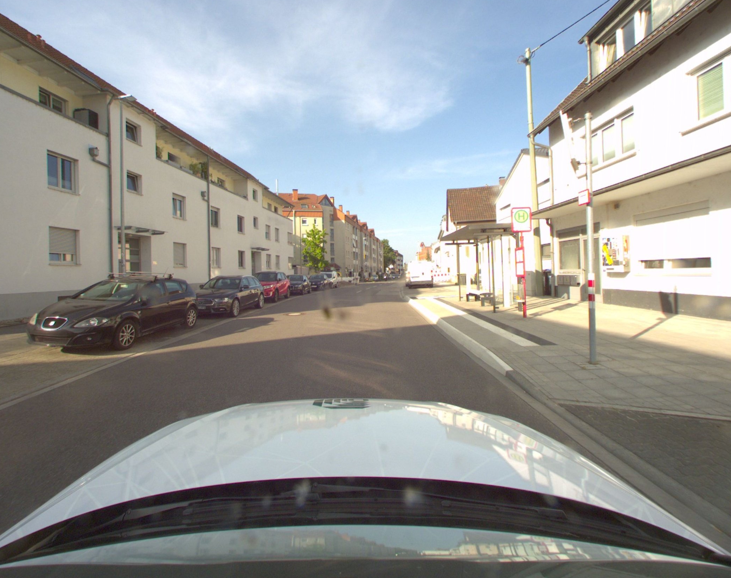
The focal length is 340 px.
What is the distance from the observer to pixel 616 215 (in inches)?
413

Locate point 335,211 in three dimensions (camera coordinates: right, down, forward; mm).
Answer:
(-6164, -15014, 65705)

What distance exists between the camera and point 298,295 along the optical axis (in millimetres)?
22888

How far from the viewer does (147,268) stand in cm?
1630

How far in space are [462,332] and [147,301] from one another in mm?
7044

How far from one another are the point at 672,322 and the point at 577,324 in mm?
1754

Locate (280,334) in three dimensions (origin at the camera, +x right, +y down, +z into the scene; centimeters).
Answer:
(-213, 110, 832)

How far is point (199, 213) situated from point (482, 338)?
63.4 ft

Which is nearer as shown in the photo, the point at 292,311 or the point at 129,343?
the point at 129,343

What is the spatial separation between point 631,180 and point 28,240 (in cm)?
1761

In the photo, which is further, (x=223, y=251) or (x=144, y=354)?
(x=223, y=251)

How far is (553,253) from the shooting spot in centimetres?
1346

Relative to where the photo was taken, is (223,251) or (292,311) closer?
(292,311)

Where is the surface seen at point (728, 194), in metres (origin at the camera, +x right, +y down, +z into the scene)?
(7.36, -1.94, 7.58)

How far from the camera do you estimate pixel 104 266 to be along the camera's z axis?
44.4 feet

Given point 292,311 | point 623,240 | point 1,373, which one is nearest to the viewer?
point 1,373

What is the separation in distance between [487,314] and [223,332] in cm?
725

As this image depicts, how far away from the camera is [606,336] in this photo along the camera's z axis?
22.0ft

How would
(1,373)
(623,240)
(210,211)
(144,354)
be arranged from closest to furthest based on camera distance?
(1,373) → (144,354) → (623,240) → (210,211)

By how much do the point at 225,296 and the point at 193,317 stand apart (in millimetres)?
2044

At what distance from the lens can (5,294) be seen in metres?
9.92

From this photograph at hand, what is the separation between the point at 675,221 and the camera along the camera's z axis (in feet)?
29.0

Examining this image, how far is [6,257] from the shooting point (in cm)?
988
